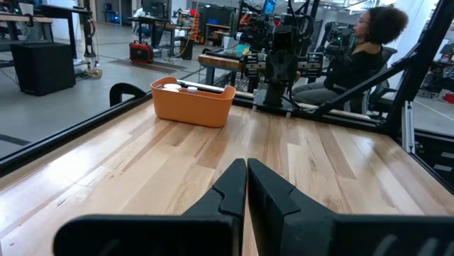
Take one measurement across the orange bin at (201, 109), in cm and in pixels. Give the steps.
True span ≈ 18.0 cm
Edge pixels: (153, 95), (229, 108)
Apparent span = √((229 - 153)² + (108 - 95)²) = 77 px
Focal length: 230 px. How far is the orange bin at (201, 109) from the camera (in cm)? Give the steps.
Depth = focal length × true span / apparent span = 230 × 18.0 / 77 = 53.8 cm
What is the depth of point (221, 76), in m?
2.082
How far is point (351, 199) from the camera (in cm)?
37.9
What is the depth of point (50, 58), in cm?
264.8
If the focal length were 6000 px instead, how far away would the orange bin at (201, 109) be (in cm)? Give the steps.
Depth = focal length × true span / apparent span = 6000 × 18.0 / 77 = 1402.6 cm
